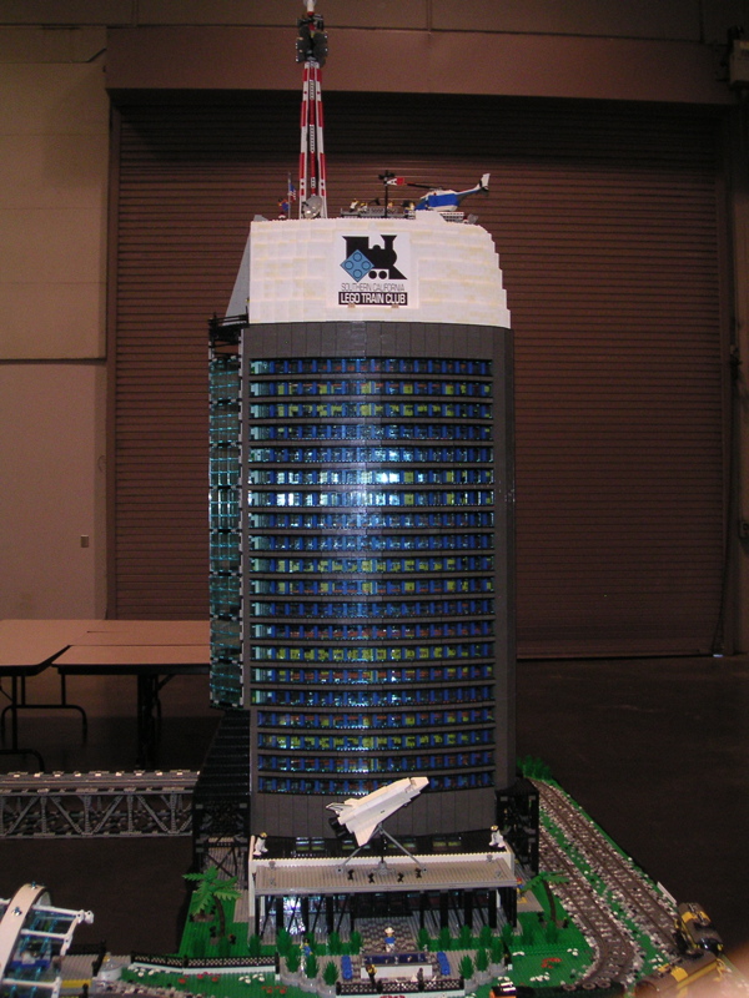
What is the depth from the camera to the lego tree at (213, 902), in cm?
209.0
